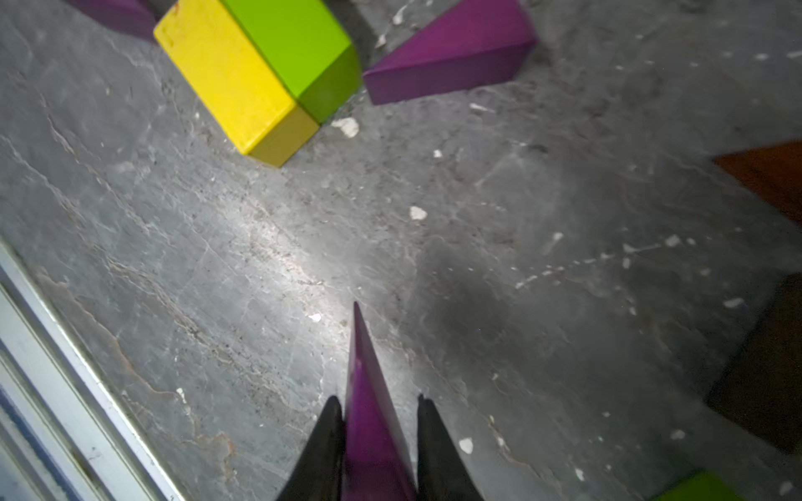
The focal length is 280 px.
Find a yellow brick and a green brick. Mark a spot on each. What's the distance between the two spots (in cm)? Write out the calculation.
Yellow brick: at (268, 126), depth: about 11.0 cm
Green brick: at (293, 30), depth: about 10.5 cm
Offset in the image plane: about 3.4 cm
Depth offset = 11.0 - 10.5 = 0.5 cm
Total distance = sqrt(offset in the image plane^2 + depth offset^2) = sqrt(3.4^2 + 0.5^2) = 3.4 cm
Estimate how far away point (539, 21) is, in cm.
12.2
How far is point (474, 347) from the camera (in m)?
0.138
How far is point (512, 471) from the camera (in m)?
0.141
